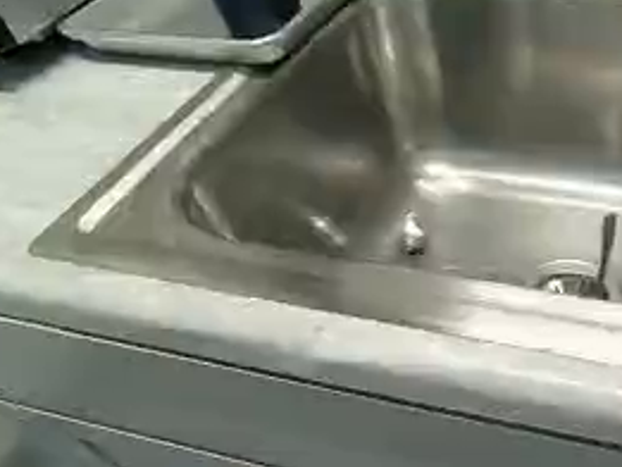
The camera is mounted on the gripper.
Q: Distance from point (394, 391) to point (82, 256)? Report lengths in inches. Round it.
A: About 9in apart.
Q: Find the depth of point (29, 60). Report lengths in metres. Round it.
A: Looks like 0.69m.
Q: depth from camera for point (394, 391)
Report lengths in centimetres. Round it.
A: Roughly 31cm from the viewpoint.
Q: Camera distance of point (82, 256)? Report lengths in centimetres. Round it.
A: Roughly 43cm from the viewpoint.
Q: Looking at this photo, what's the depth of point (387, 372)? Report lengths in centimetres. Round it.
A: Roughly 30cm from the viewpoint.
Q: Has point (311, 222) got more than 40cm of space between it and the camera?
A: yes
